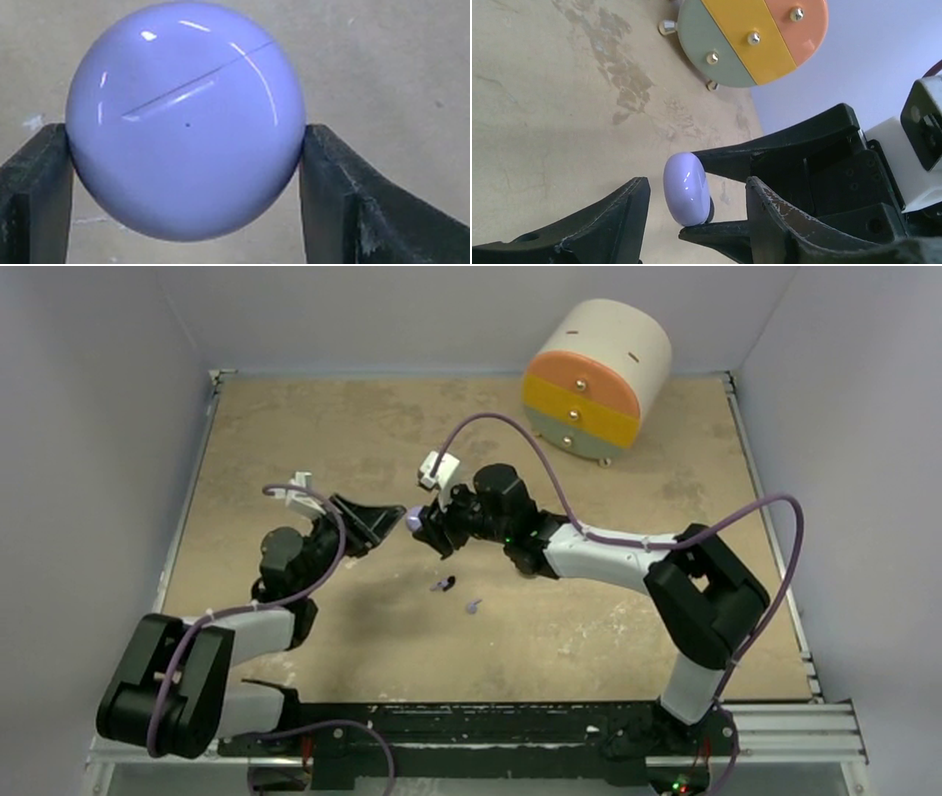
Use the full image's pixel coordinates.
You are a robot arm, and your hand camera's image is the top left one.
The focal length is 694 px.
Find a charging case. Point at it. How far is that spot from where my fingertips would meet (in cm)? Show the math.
Where the fingertips would meet: pixel (187, 139), depth ≈ 15.0 cm
Charging case: pixel (186, 118), depth ≈ 13.3 cm
Ahead = object depth - fingertip depth = 13.3 - 15.0 = -1.7 cm
Right of the fingertips ≈ 0.0 cm
Down from the fingertips ≈ -0.6 cm
Total distance = sqrt(ahead^2 + right^2 + down^2) = sqrt((-1.7)^2 + 0.0^2 + (-0.6)^2) = 1.8 cm
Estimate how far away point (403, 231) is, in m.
0.088
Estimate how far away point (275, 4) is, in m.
0.280
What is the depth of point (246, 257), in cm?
25.2
